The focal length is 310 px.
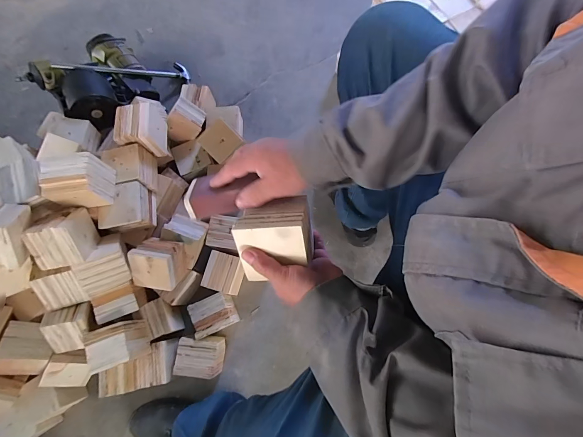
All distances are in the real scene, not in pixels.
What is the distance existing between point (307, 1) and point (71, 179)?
999mm

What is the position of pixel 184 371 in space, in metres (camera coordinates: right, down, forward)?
(-0.250, 0.360, 0.720)

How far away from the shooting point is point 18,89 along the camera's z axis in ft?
3.503

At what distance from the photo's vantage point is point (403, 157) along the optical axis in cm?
35.4

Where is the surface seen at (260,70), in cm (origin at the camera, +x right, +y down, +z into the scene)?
(-10.5, -50.2, 103.8)

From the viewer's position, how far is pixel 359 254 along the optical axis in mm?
833

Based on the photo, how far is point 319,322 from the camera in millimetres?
361

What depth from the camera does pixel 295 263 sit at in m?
0.411

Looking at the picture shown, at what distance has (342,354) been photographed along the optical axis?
13.36 inches

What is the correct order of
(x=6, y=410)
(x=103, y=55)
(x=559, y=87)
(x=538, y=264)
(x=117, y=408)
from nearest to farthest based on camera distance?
(x=538, y=264) → (x=559, y=87) → (x=6, y=410) → (x=117, y=408) → (x=103, y=55)

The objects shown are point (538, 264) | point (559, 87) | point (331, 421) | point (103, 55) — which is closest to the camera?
point (538, 264)

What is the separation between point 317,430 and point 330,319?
0.113 meters

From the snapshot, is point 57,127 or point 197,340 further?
point 57,127

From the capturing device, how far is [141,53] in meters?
1.099

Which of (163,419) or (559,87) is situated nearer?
(559,87)

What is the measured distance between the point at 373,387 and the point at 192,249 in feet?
1.846

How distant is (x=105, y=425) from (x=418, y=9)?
1169 millimetres

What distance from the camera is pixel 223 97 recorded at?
3.317 feet

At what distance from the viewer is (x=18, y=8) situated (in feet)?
3.771

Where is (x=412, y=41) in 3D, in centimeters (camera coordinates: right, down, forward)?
(18.2, -26.7, 46.2)

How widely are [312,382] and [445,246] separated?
9.57 inches

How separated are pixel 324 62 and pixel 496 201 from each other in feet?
3.085

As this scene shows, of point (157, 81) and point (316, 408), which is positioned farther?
point (157, 81)
